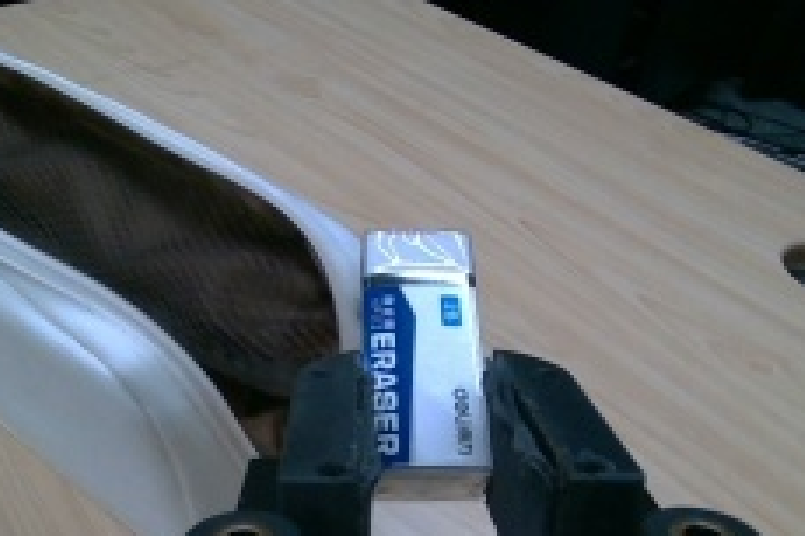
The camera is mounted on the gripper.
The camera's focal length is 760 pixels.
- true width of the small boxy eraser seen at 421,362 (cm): 1.4
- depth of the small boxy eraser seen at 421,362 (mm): 93
